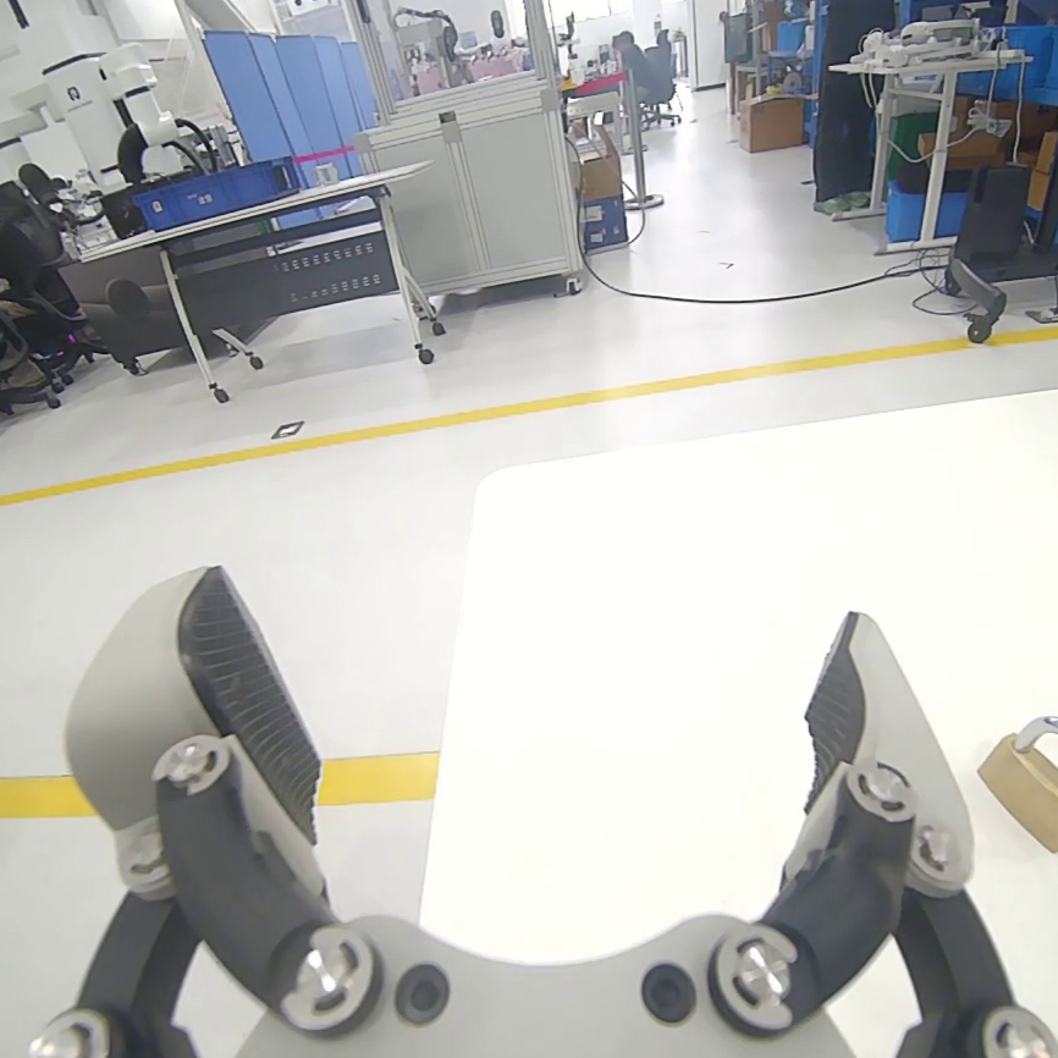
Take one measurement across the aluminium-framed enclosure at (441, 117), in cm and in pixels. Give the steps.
Real size ≈ 88.3 cm
Endpoints: (375, 126), (561, 103)
Apparent size = √((561 - 375)² + (126 - 103)²) = 187 px
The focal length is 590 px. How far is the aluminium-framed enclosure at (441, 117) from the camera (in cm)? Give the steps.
Distance = focal length · real size / apparent size = 590 · 88.3 / 187 = 278.6 cm
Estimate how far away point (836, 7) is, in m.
2.75
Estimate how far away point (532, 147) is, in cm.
268.7
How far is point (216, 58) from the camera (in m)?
5.31
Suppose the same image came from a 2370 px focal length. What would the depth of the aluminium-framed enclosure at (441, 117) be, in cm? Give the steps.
Distance = focal length · real size / apparent size = 2370 · 88.3 / 187 = 1119.1 cm
